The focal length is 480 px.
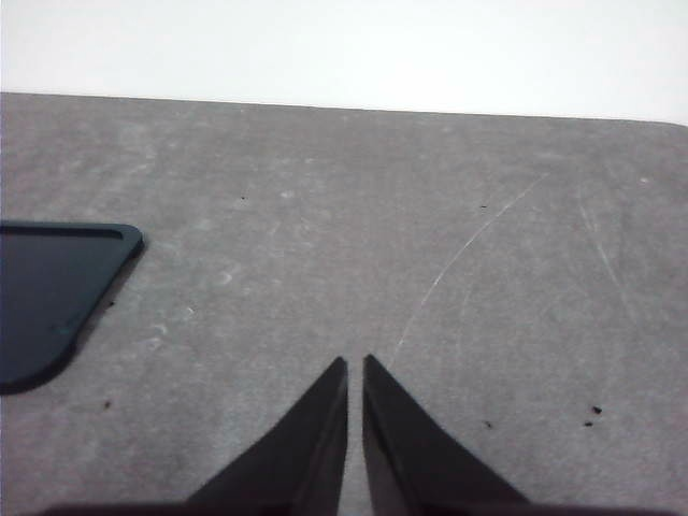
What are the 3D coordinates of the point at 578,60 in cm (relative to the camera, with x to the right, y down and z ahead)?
(30.8, -26.7, 66.4)

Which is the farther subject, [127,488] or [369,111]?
[369,111]

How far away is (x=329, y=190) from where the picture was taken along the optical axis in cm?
47.3

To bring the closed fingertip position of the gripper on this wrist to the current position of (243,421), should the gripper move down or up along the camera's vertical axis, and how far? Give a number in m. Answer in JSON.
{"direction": "down", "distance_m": 0.054}

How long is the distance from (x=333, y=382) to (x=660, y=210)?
48.1 cm

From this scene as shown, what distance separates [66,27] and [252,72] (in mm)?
245

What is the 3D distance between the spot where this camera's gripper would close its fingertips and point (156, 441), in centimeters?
15.9

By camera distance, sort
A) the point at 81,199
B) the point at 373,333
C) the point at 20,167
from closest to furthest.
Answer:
the point at 373,333 → the point at 81,199 → the point at 20,167

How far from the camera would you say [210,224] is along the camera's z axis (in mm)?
408

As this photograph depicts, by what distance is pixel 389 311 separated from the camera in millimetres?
325

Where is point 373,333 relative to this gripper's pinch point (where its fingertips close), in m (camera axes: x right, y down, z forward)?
(0.012, 0.019, 0.183)

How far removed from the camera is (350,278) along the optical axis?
354 mm

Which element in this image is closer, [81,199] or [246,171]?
[81,199]

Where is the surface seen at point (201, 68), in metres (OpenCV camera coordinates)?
(-0.207, -0.258, 0.667)

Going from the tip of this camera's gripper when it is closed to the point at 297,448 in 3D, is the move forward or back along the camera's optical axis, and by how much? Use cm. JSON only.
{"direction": "back", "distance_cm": 4.4}

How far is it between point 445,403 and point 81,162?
1.436ft

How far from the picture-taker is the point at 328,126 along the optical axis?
2.065 ft

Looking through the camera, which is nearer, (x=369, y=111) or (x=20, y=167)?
(x=20, y=167)

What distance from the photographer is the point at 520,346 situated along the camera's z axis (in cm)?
30.3

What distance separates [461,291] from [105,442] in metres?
0.235

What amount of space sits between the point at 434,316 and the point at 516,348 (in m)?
0.054

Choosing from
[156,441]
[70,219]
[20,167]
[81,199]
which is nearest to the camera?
[156,441]

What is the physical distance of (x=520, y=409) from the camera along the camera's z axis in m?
0.262

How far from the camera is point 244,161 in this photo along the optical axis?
20.49 inches

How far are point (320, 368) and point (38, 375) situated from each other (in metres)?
0.149

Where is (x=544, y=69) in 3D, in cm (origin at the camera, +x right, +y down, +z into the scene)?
(26.4, -25.8, 67.0)

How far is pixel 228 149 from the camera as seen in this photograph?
21.44 inches
